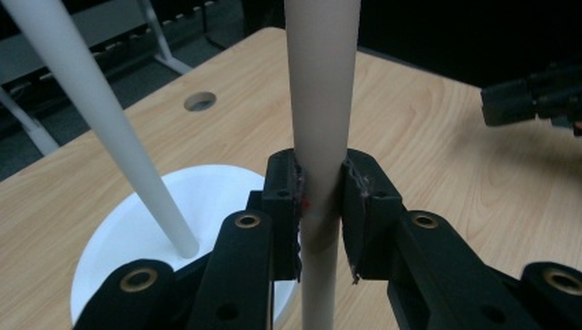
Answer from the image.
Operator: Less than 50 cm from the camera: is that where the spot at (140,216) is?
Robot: Yes
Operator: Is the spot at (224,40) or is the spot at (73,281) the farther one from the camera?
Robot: The spot at (224,40) is more distant.
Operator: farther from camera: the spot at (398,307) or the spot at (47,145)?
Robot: Looks like the spot at (47,145).
